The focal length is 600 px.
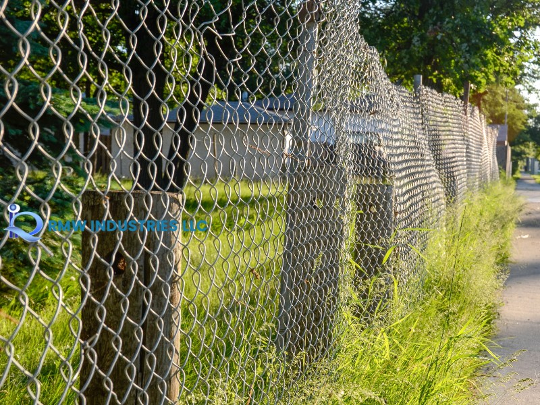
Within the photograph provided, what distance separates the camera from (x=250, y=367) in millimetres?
3352

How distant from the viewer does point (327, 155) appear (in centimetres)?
372

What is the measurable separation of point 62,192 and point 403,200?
281 cm

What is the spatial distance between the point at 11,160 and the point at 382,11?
1546cm

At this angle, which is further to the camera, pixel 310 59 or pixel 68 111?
pixel 68 111

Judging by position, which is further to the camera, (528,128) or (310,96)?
(528,128)

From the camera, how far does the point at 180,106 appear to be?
6.59 feet

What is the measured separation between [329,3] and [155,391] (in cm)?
256

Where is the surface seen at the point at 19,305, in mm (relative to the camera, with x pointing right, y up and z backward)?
(-1973, -812, -4707)

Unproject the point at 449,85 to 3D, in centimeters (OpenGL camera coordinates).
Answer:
(672, 438, -2230)

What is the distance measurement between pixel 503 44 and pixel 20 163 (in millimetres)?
18551

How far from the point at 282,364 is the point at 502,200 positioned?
35.9 feet

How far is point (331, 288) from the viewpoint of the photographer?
3.63 metres

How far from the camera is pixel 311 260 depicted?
3506 millimetres

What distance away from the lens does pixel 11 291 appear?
4648mm

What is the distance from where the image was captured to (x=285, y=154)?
118 inches

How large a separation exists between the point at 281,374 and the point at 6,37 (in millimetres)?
3216

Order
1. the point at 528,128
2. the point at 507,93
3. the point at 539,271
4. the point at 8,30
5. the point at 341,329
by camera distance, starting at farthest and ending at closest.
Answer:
1. the point at 528,128
2. the point at 507,93
3. the point at 539,271
4. the point at 8,30
5. the point at 341,329

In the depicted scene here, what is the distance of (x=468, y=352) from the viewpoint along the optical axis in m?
3.74

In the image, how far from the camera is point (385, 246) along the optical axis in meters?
4.49

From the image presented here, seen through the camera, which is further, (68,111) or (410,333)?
(68,111)

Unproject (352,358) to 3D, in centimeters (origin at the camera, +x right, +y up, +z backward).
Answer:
(47, -89, -340)

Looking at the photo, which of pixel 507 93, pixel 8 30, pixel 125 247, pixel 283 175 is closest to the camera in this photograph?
pixel 125 247
